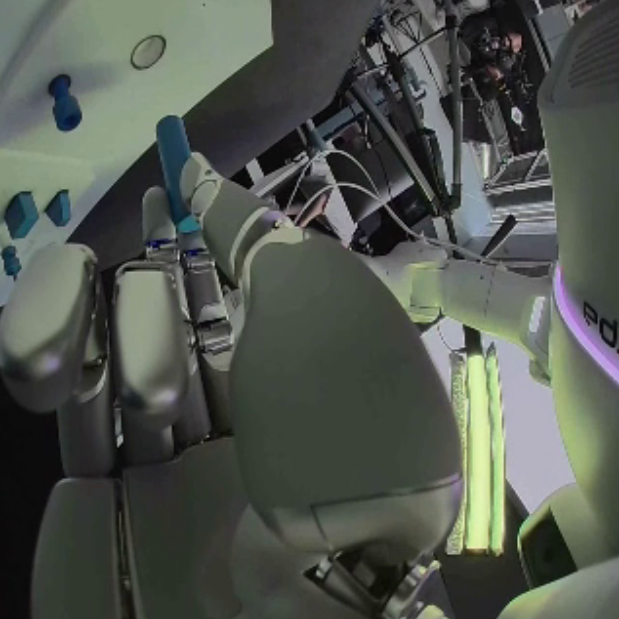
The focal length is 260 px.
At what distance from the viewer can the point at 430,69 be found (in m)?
2.37

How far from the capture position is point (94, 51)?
0.07 meters

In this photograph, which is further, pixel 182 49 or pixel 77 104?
pixel 182 49

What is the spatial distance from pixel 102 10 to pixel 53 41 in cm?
2.4

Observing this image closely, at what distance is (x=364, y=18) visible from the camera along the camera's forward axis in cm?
23.7

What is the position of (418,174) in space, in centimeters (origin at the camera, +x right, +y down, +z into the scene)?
(27.6, -25.4, 59.0)

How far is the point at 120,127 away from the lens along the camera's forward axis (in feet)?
0.45

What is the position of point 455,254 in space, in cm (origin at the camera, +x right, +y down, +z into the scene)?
(28.9, -7.9, 47.8)

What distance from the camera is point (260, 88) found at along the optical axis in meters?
0.26

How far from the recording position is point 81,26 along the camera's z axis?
53 millimetres

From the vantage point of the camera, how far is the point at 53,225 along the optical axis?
154 millimetres

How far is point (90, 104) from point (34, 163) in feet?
0.16

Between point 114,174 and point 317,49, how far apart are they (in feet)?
0.84

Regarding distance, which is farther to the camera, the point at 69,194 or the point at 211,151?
the point at 211,151

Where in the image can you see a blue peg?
[170,159]

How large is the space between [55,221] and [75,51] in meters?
0.12

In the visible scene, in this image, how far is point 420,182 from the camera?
597 millimetres

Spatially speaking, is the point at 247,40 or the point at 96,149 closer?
the point at 96,149
